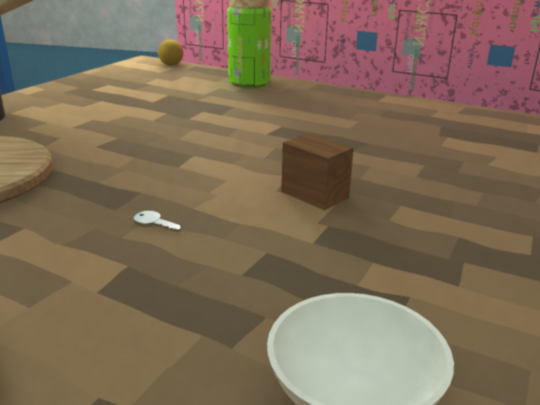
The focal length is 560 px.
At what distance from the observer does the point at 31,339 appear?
12.65 inches

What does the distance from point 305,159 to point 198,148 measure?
0.162m

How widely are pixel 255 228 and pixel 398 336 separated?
0.166 meters

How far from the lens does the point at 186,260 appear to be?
1.307 ft

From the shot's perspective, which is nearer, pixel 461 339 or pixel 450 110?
pixel 461 339

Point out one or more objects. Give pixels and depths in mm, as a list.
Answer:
- jar [249, 43]: 765 mm
- block [316, 170]: 461 mm
- bowl [359, 353]: 309 mm
- ball [170, 52]: 887 mm

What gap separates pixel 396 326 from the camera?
307 mm

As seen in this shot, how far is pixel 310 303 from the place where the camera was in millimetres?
309

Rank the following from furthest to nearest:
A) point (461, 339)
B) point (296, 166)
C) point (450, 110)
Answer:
1. point (450, 110)
2. point (296, 166)
3. point (461, 339)

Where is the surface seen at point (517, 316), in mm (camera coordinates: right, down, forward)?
(152, 70, 348)

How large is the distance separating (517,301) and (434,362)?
0.366 feet

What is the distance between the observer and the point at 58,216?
0.453 metres

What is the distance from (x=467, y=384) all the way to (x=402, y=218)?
7.20 inches

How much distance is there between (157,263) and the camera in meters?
0.394

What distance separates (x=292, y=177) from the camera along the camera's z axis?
484 mm

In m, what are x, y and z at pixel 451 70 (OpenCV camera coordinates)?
(0.274, -0.199, 0.854)

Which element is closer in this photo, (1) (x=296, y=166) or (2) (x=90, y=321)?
(2) (x=90, y=321)

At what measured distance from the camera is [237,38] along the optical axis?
76.7 cm
